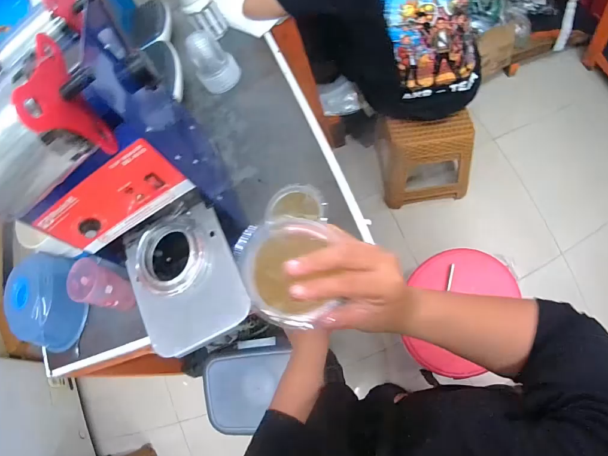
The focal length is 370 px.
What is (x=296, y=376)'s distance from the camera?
1.524 ft

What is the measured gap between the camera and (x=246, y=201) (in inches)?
27.76

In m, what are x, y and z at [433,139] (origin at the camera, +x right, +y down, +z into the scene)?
(0.408, -0.278, 1.089)

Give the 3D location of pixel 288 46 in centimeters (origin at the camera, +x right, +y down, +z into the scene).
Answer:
(-4.6, -54.4, 101.5)

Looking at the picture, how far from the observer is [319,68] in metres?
1.376

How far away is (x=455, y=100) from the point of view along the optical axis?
998 mm

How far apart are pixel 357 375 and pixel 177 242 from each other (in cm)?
86.0

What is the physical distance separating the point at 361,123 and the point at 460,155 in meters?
0.557

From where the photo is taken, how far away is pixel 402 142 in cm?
110.7

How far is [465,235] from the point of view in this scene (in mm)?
1368

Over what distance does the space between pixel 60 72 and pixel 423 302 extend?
1.422 feet

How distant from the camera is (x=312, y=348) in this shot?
0.470 m

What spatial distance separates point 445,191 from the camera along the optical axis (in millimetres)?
1345

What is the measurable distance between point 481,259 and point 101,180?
88.5 centimetres

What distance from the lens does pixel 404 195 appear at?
55.54 inches

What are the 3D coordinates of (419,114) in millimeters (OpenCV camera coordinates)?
(354, -351, 1064)

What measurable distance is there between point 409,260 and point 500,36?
3.348 ft
